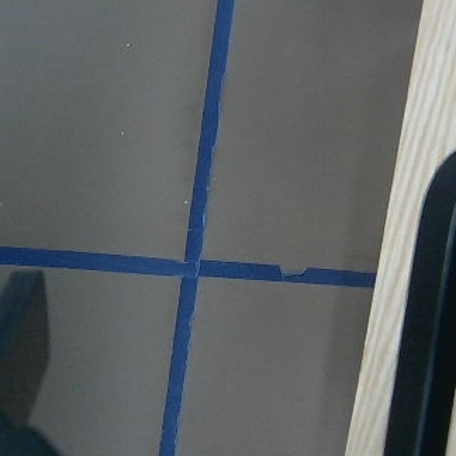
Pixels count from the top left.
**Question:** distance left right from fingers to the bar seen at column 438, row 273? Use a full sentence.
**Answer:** The sideways correction needed to align the end effector with the bar seen at column 438, row 273 is 37 millimetres right.

